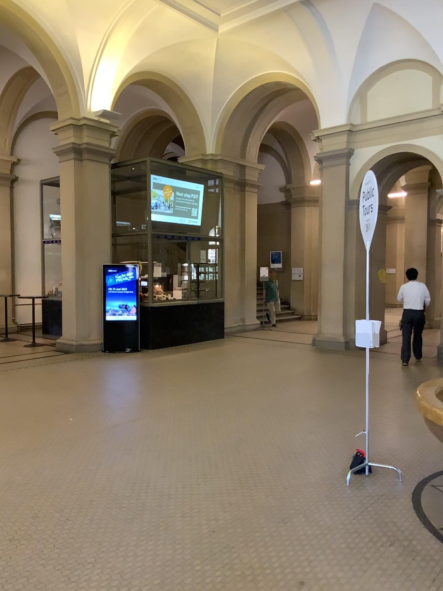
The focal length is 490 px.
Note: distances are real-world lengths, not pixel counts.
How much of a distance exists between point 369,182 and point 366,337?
1.25 metres

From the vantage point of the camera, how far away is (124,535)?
3.06 meters

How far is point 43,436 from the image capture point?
4.76 meters

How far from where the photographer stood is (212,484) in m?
3.76

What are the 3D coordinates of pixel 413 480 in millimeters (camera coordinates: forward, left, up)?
(3855, -1511, -1500)

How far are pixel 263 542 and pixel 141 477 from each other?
1272 mm

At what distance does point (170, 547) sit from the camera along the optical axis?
2934 millimetres

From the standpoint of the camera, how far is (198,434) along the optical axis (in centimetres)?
489

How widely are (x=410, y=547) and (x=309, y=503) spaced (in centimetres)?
73

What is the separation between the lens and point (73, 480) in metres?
3.83

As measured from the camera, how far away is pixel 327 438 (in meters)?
4.72

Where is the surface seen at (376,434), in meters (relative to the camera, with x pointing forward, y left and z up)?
(4.90, -1.55, -1.45)

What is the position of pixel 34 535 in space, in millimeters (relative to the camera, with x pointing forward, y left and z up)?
(3043, 1152, -1527)

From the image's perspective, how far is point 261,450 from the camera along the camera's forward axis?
447 centimetres

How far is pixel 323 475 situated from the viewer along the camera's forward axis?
3912 mm
